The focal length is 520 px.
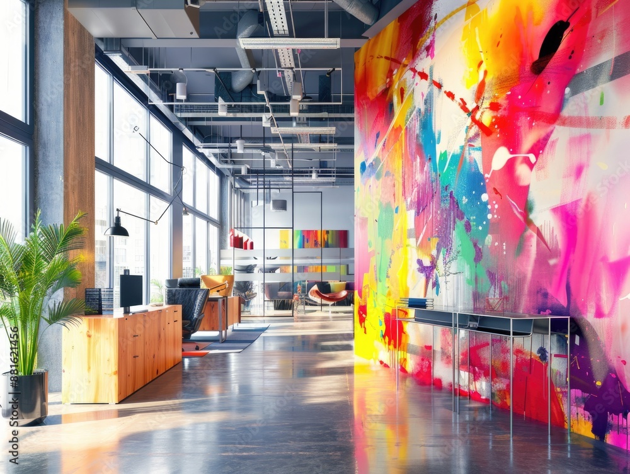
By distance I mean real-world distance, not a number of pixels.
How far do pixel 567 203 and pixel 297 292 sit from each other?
12.2 m

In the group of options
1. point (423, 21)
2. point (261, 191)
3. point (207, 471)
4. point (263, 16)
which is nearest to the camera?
point (207, 471)

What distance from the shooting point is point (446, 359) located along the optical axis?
542 centimetres

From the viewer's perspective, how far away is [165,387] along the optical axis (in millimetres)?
5363

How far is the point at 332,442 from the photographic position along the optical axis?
11.9 feet

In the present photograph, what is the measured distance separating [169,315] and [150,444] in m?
2.77

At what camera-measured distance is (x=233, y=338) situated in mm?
9188

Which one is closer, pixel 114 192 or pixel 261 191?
pixel 114 192

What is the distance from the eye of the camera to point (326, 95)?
9.54 meters

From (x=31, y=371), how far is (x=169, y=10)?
3888 millimetres

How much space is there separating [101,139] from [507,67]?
5358 mm

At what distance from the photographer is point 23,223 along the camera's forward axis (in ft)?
17.2

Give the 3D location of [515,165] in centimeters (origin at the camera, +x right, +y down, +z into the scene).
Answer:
(172, -62, 449)

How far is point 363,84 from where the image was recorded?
24.1 ft

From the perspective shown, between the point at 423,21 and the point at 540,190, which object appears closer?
the point at 540,190

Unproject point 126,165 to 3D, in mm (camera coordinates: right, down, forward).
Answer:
(-2970, -1131, 8219)

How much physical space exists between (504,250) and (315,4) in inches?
181

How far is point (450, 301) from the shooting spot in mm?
5324

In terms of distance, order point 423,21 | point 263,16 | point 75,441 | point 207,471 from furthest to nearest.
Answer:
point 263,16 > point 423,21 > point 75,441 > point 207,471

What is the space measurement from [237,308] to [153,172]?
3409 millimetres

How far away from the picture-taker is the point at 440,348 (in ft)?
18.2

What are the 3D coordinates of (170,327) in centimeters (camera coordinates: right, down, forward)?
(-175, 109, 633)

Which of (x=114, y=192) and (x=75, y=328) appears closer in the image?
(x=75, y=328)
